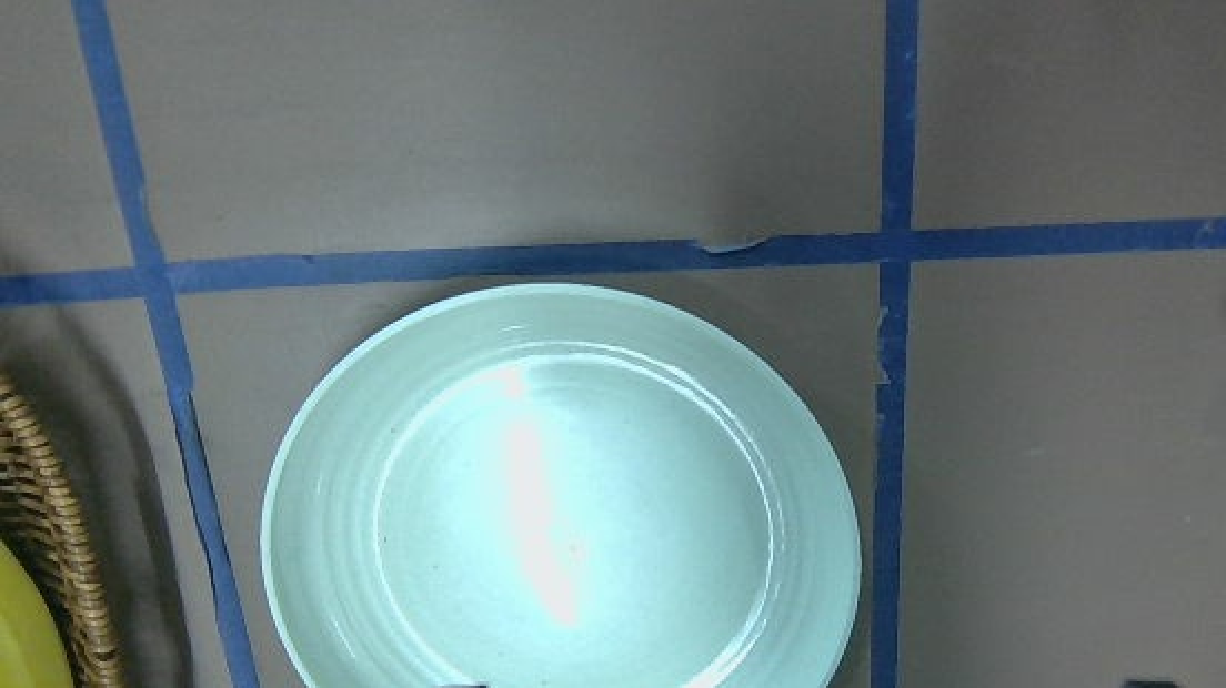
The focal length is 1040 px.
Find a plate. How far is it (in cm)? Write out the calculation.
Location: (556, 498)
Edges: (287, 431), (836, 665)
Span in the image = √((836 - 287)² + (665 - 431)²) = 597 px
Physical span ≈ 19.6 cm
Distance from the camera = focal length × physical span / span in the image = 1040 × 19.6 / 597 = 34.1 cm
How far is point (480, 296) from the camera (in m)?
0.308
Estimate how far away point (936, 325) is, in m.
0.341
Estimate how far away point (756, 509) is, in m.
0.356
